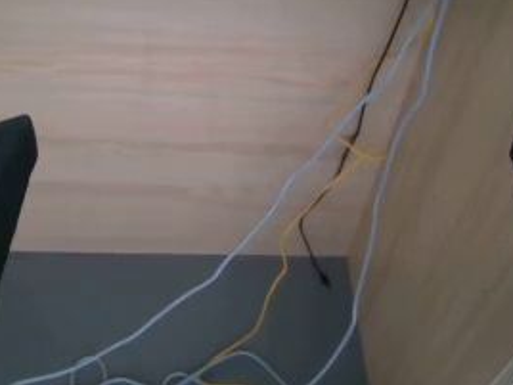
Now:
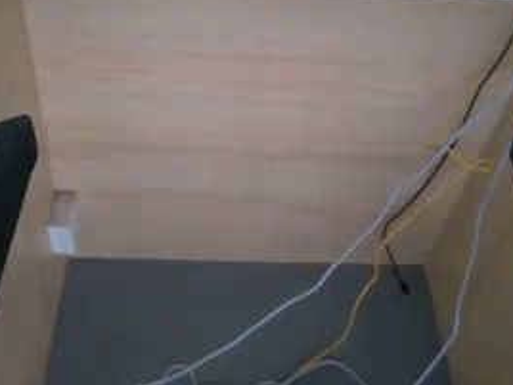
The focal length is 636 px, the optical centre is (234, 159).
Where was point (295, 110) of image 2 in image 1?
[192, 100]
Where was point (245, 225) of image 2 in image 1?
[160, 216]
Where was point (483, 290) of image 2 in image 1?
[386, 279]
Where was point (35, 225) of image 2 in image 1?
out of view
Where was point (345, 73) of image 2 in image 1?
[236, 62]
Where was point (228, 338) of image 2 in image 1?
[141, 329]
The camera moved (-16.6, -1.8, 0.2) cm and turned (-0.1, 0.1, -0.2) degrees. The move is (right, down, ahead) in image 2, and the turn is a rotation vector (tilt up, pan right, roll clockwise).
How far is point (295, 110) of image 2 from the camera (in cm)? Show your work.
In image 1: (192, 100)
Lens distortion: small
Without the rotation = (192, 100) rotated by (0.1, -0.1, 0.2) degrees = (191, 99)
Shift in x = 191 - 295 = -104 px
Pixels from centre = 191 - 234 = -43 px
Depth = (focal length × move right - pixels from centre × move ahead) / shift = (636 × (-16.6) - (-43) × 0.2) / (-104) = (-10557.6 - (-8.6)) / (-104) = -10549 / (-104) = 101.4 cm
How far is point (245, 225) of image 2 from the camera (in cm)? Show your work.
In image 1: (160, 216)
Lens distortion: small
Without the rotation = (160, 216) rotated by (0.1, -0.1, 0.2) degrees = (159, 215)
Shift in x = 159 - 245 = -86 px
Pixels from centre = 159 - 234 = -75 px
Depth = (focal length × move right - pixels from centre × move ahead) / shift = (636 × (-16.6) - (-75) × 0.2) / (-86) = (-10557.6 - (-15)) / (-86) = -10542.6 / (-86) = 122.6 cm
